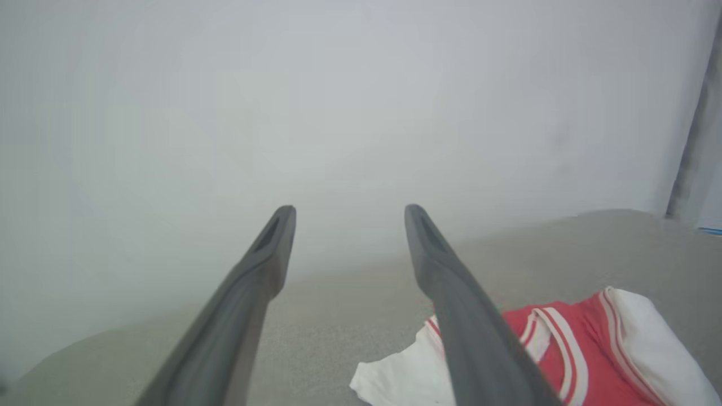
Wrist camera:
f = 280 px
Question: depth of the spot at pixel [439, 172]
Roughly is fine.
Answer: 25 inches.

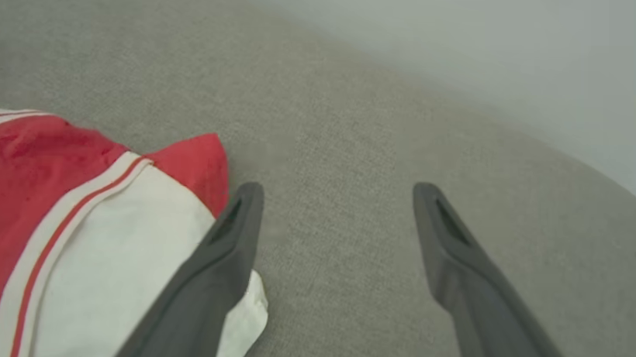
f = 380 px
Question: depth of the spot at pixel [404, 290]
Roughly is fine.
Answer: 10 inches.

